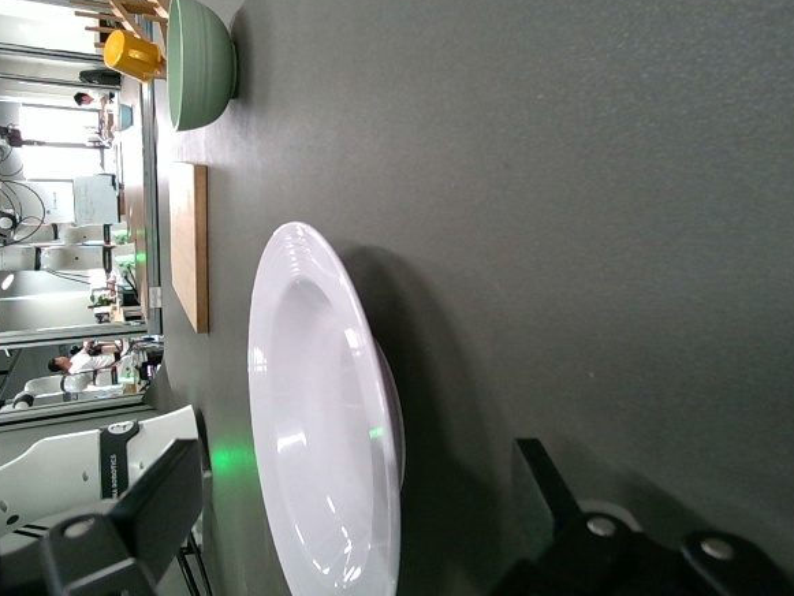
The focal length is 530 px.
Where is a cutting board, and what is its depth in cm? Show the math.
Location: (187, 179)
Endpoints: (187, 164), (189, 321)
Span in pixels = √((189 − 187)² + (321 − 164)²) = 157 px
Real span ≈ 23.8 cm
Distance from the camera = focal length × real span ÷ span in pixels = 530 × 23.8 ÷ 157 = 80.3 cm
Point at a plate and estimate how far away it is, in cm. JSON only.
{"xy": [324, 408], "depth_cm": 32.5}
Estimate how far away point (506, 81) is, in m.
0.18
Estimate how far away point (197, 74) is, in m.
0.49
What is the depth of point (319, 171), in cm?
34.1
